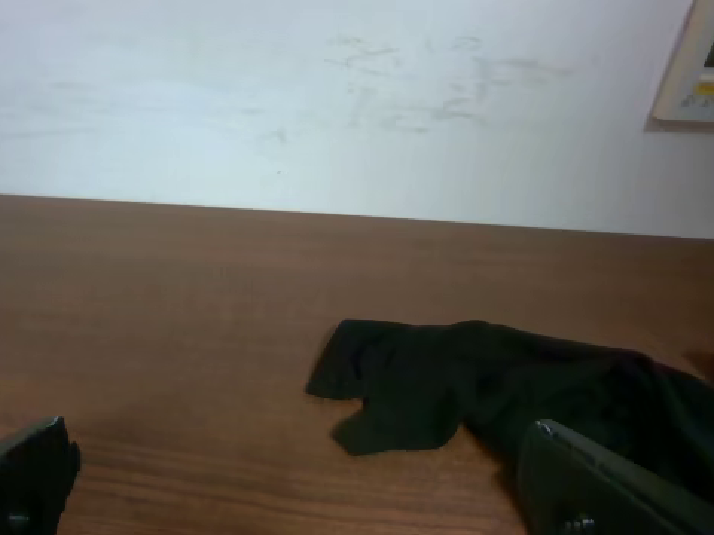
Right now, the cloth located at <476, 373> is 27.2 cm from the gripper tips.
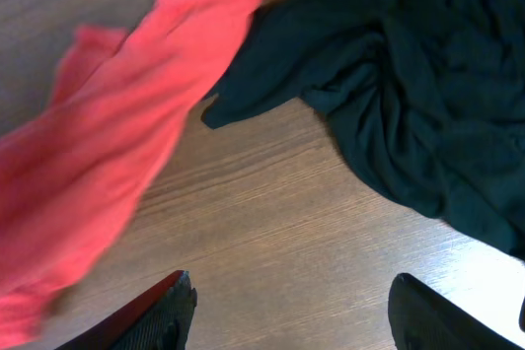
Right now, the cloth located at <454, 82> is 32.4 cm from the gripper tips.
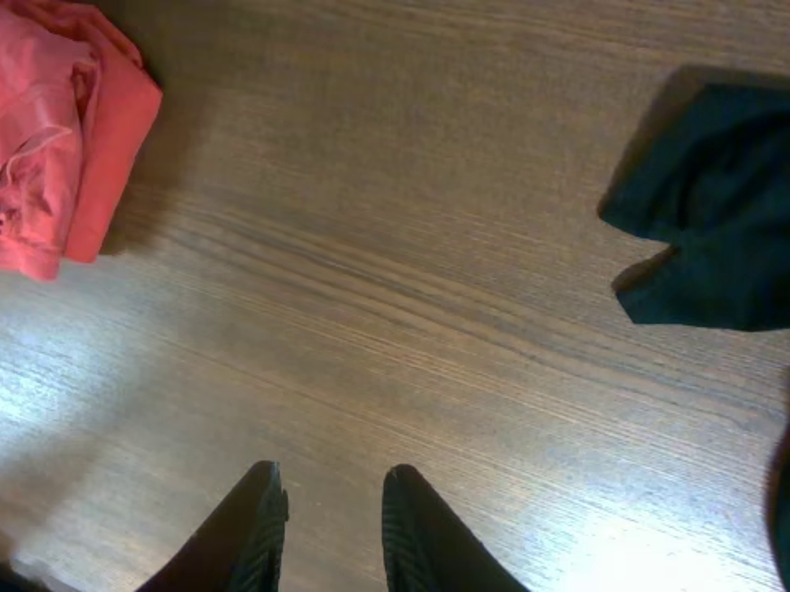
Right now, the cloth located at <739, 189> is 27.9 cm from the gripper tips.
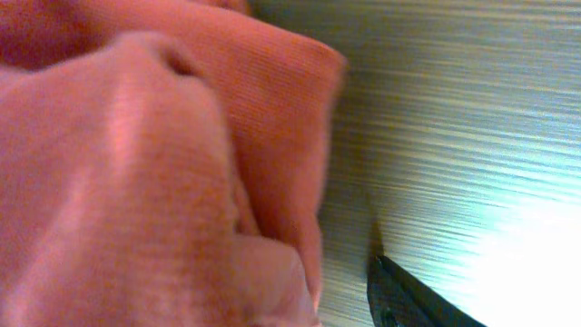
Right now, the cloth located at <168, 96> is 6.3 cm from the gripper tips.
